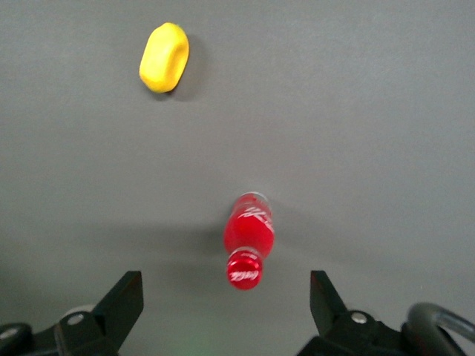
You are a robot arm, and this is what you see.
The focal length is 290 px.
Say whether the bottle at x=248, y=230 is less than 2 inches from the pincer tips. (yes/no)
No.

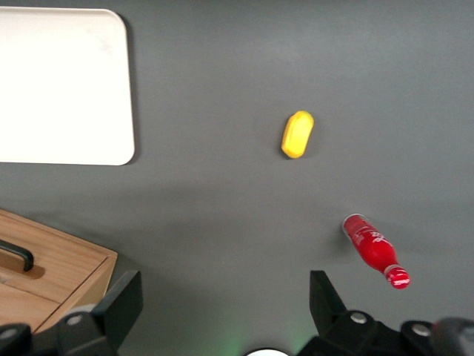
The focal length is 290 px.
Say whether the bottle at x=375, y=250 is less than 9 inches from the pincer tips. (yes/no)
No.

